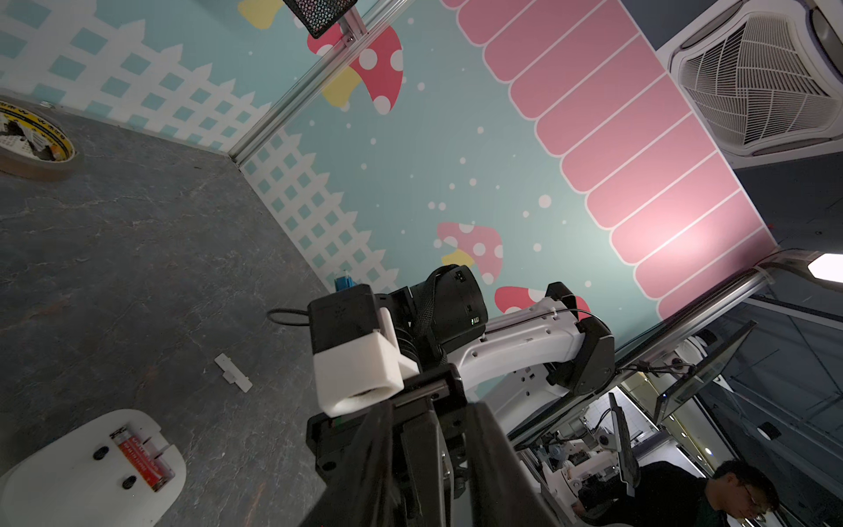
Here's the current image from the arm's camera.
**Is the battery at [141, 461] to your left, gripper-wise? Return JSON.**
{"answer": true}

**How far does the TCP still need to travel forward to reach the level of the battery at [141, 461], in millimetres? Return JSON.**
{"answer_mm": 80}

